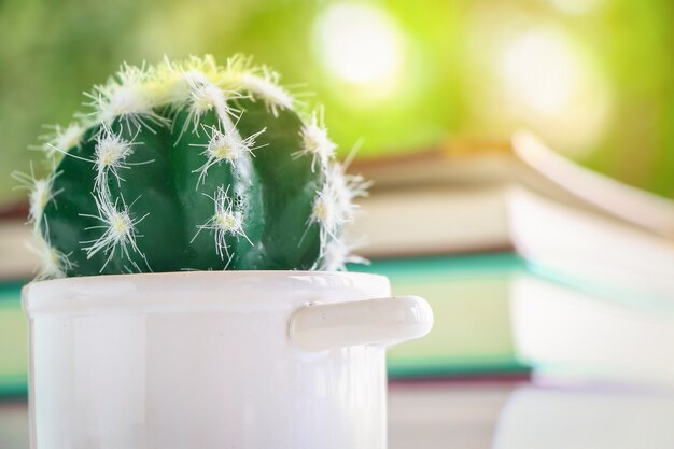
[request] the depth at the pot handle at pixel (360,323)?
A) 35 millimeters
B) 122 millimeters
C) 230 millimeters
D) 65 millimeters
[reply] C
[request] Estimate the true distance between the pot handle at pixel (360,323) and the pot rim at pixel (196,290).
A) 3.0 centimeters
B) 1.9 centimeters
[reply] A
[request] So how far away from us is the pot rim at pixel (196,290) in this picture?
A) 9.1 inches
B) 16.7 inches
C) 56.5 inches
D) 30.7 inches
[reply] A
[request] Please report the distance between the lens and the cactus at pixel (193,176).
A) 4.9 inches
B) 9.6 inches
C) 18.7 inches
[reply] B
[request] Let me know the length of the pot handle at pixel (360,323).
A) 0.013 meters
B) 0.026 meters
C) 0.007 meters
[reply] B
